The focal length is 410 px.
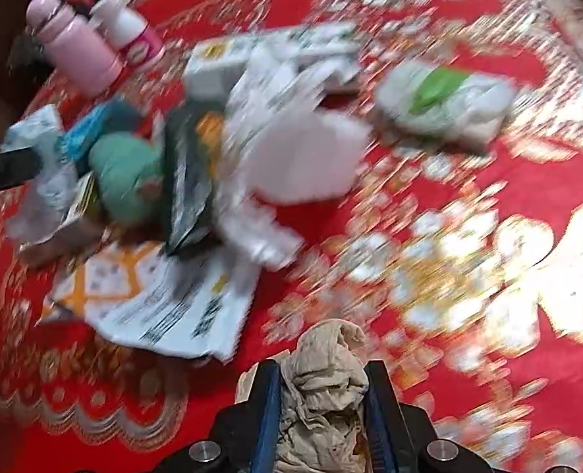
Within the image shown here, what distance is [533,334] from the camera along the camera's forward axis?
0.149 m

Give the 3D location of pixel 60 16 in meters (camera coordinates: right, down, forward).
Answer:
(-0.292, -0.283, 0.399)

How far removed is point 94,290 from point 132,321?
0.037 metres

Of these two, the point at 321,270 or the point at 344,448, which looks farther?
the point at 321,270

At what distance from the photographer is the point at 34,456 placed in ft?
0.724

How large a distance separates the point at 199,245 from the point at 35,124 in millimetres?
126

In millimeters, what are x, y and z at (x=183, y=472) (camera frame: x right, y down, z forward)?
(-22, 46, 68)

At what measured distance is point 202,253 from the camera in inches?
9.19

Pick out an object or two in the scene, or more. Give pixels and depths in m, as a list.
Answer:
- wadded beige tissue (325, 397): 0.109 m

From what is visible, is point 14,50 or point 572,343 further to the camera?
point 14,50

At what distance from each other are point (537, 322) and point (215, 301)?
0.155 metres

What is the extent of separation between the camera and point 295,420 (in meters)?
0.111

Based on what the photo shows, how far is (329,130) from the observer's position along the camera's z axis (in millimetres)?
192

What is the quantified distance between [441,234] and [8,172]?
0.237m

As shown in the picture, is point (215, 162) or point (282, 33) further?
point (282, 33)

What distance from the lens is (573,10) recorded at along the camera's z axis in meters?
0.644

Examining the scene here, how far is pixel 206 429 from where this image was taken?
7.30 inches

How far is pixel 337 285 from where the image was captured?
0.657 ft
